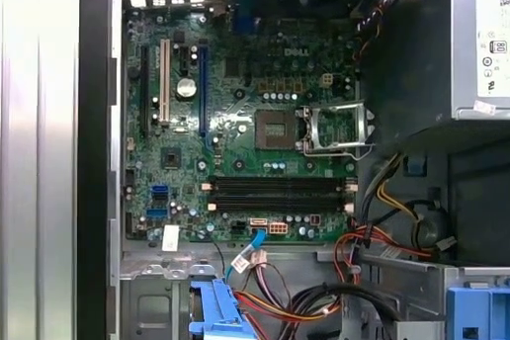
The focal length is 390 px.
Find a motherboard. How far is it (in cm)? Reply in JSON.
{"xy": [235, 95], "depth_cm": 41.2}
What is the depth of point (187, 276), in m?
0.270
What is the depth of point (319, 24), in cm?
41.4
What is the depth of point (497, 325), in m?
0.266
